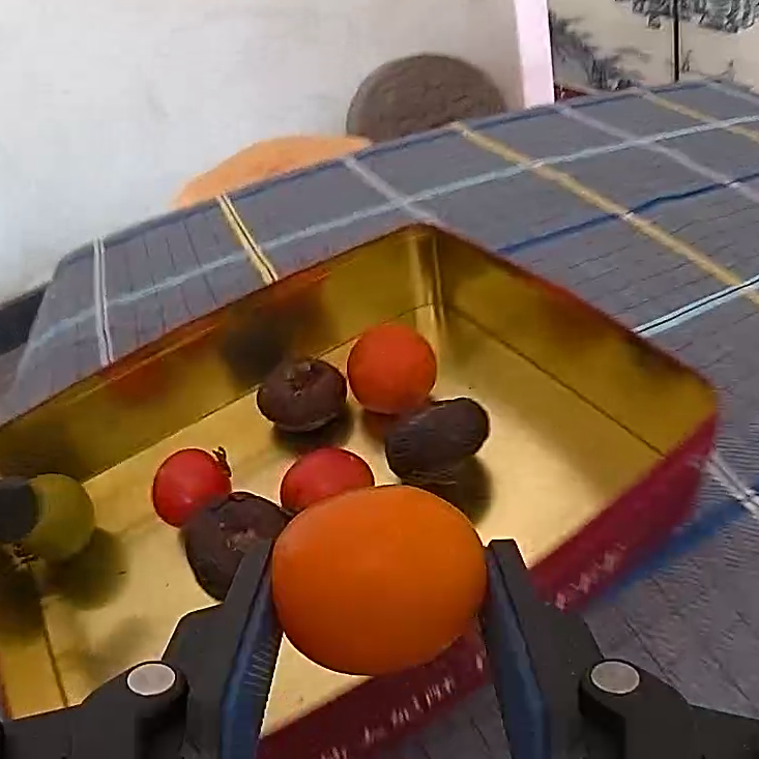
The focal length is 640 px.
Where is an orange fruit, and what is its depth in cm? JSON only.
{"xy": [376, 576], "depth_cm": 10.1}
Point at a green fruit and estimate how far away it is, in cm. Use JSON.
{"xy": [65, 524], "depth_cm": 22.3}
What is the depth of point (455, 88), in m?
1.585
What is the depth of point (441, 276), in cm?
30.7
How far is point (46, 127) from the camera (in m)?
1.371
